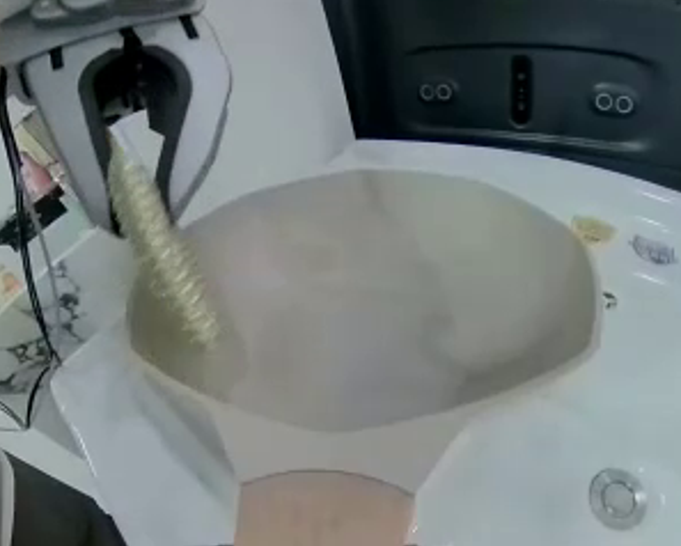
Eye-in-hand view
**Where along the depth axis is the point at (597, 473), counting from the camera? Roughly is fine. Tell me briefly.**
Close to 147 millimeters.

**Which one is more distant from the lens: the point at (574, 400) or the scrubber at (168, 255)? Answer in a sentence.**
The more distant is the point at (574, 400).

**What's the range from the camera to the point at (44, 283)? Roughly is fine. Answer in a sentence.**
The camera is 490 millimeters from the point at (44, 283).

**hey which is further back, the point at (173, 503) or the point at (494, 150)
Answer in a sentence.**
The point at (494, 150) is deeper.

**Let me know the depth of the point at (436, 281). Roughly is fine. Tell me briefly.**
309 millimeters, roughly.

**For this image, determine the depth of the point at (445, 225). Roughly is fine. Answer in a sentence.**
The point at (445, 225) sits about 321 millimeters away.

